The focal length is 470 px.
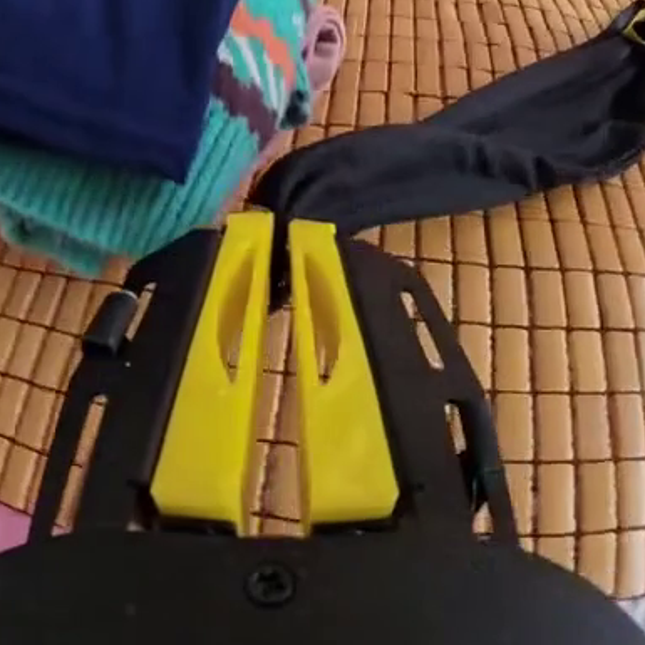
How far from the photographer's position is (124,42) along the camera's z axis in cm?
17.2

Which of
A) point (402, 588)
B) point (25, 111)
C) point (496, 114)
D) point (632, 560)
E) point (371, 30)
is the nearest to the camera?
point (402, 588)

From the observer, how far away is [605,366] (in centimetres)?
26.1

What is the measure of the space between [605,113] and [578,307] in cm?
18.4

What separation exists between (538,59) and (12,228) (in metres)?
0.443

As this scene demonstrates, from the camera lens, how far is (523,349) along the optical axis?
26.9 cm

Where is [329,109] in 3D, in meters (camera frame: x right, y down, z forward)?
(0.007, -0.169, 0.350)

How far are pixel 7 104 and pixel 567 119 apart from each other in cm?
37.6

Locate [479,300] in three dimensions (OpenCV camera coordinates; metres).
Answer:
(0.096, -0.011, 0.282)

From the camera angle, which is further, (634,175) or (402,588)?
(634,175)

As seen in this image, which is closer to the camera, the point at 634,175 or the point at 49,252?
the point at 49,252

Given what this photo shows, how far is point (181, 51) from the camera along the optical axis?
18.2 cm

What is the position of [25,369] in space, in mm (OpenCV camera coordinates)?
(-194, 39, 277)

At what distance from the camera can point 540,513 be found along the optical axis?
0.771 ft

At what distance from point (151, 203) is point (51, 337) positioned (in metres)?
0.141

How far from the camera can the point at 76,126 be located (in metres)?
0.172

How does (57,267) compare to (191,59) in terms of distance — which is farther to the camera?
(57,267)

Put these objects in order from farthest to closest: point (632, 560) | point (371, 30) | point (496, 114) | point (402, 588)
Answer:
1. point (371, 30)
2. point (496, 114)
3. point (632, 560)
4. point (402, 588)

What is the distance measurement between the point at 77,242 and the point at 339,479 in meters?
0.204

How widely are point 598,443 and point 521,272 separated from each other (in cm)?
11.5

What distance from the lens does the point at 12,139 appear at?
17.6 centimetres

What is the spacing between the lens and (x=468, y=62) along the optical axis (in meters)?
0.364

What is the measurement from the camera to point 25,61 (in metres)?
0.156
